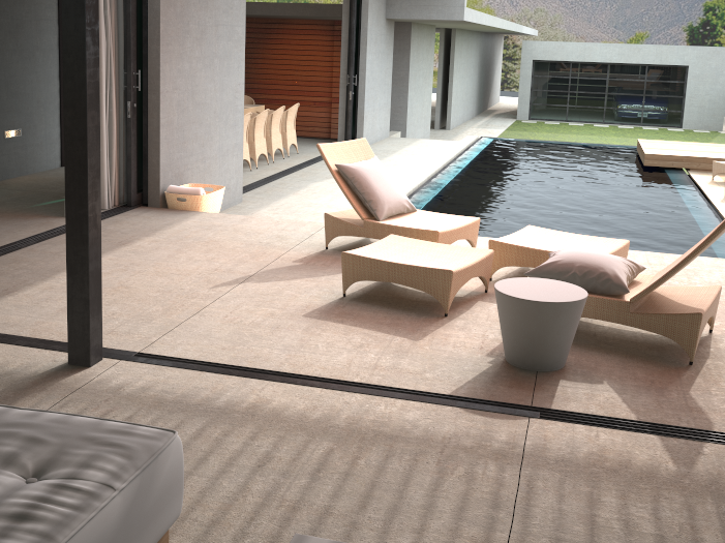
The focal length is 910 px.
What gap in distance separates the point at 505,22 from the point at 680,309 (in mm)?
21279

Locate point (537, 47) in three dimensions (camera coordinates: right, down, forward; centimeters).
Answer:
(610, -784, 3173)

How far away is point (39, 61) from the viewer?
1003 centimetres

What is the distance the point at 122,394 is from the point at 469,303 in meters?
2.52

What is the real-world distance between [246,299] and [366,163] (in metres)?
1.94

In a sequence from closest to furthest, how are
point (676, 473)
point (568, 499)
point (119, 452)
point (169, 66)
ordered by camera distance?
point (119, 452)
point (568, 499)
point (676, 473)
point (169, 66)

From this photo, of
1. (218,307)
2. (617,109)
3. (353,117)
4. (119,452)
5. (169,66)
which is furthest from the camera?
(617,109)

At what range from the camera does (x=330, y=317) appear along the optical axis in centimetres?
550

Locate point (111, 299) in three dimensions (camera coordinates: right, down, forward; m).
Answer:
(-1.56, 0.17, 5.64)

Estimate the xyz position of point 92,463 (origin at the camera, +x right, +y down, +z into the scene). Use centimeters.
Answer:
(-77, 54, 261)

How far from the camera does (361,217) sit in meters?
6.96

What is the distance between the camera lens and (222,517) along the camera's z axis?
317 centimetres

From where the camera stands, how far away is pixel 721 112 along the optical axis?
30.9 meters

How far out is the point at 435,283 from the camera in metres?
5.59

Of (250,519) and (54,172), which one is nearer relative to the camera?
(250,519)

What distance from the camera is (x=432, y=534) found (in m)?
3.14

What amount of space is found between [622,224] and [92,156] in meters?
7.41

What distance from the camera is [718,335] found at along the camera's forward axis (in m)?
5.50

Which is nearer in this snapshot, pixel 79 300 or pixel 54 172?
pixel 79 300

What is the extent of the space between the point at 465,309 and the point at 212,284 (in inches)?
65.9

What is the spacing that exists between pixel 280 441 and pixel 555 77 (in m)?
30.0

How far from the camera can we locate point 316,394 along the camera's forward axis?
427 centimetres
